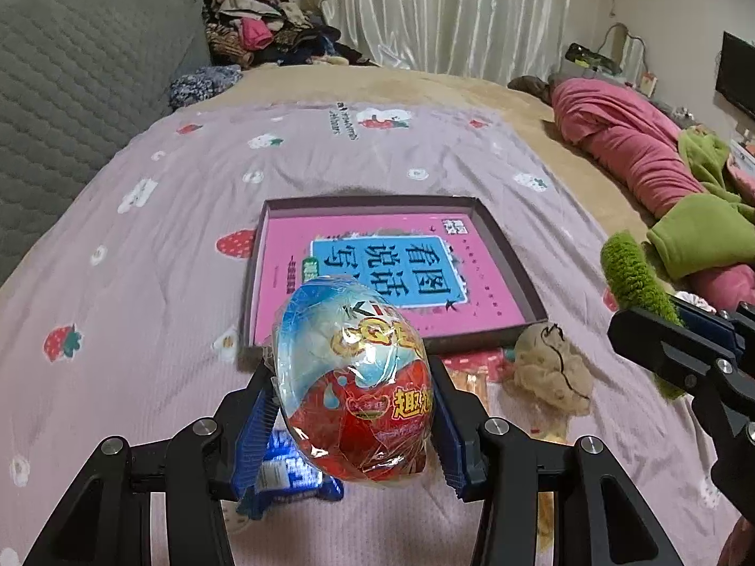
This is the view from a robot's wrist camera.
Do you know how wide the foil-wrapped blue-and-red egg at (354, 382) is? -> Around 4.4 cm.
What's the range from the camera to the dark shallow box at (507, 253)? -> Around 38.6 cm.
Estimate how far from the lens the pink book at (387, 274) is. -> Around 37.7 cm.
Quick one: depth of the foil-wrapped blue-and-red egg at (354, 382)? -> Around 8.2 cm.
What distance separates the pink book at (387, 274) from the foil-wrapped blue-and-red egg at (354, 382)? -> Around 29.9 cm.
